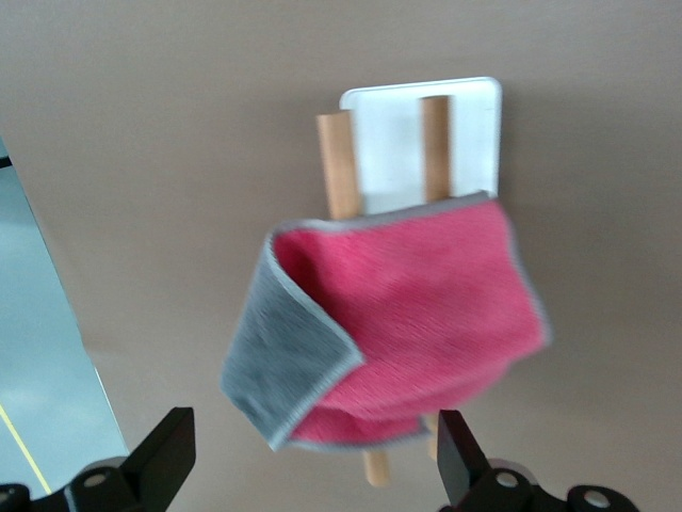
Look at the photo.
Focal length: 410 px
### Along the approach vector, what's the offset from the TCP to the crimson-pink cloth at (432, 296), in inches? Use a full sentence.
Moving straight along its axis, the tool tip reaches the level of the crimson-pink cloth at (432, 296) after 1.5 inches.

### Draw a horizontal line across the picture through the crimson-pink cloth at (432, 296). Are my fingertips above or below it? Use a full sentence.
In the picture, the fingertips are below the crimson-pink cloth at (432, 296).

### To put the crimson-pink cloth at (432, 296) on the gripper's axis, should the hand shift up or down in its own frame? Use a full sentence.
To aim directly at the crimson-pink cloth at (432, 296), the end effector must shift, in its own frame, up.

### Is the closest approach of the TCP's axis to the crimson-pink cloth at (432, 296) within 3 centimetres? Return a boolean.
false

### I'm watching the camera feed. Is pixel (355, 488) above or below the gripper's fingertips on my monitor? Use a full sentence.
In the shot, pixel (355, 488) is below the gripper's fingertips.

